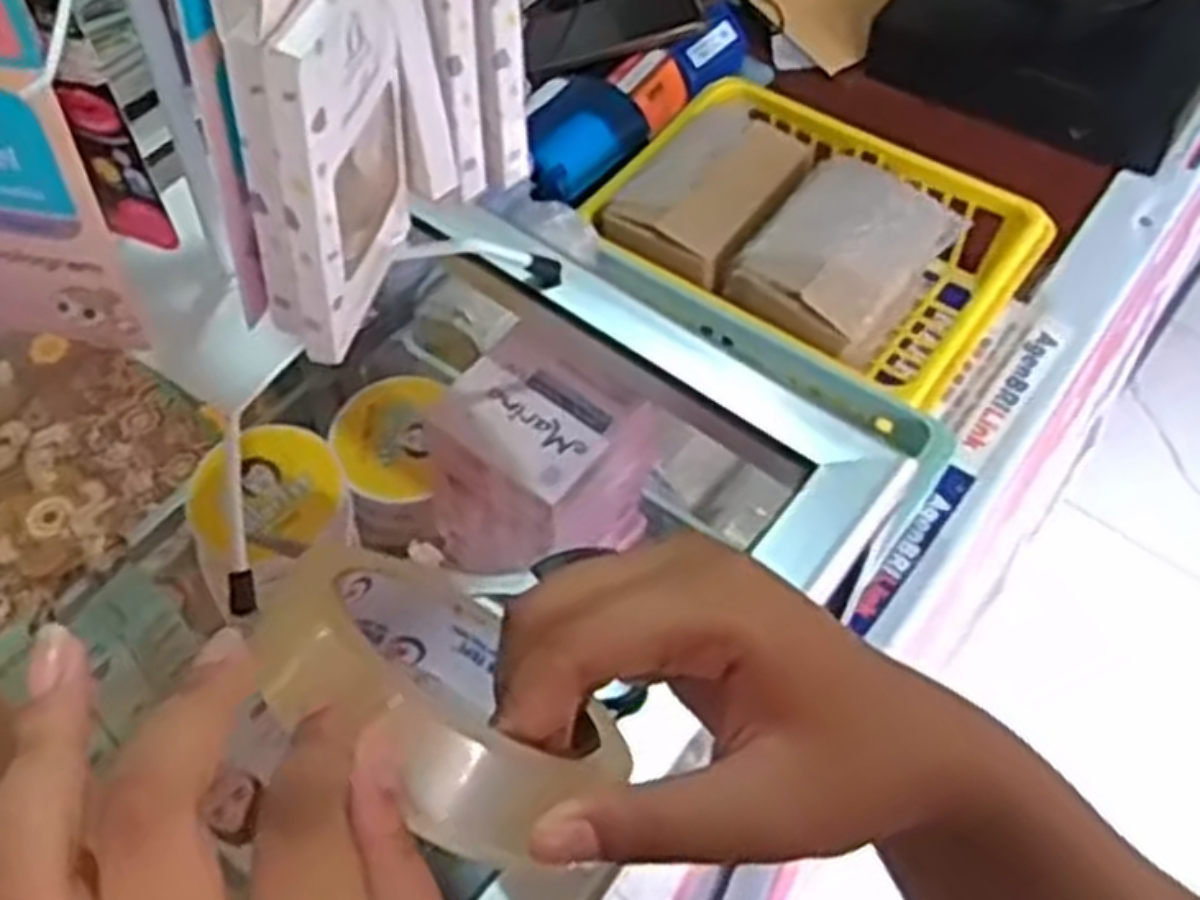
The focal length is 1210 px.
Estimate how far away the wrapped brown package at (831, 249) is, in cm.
73.1
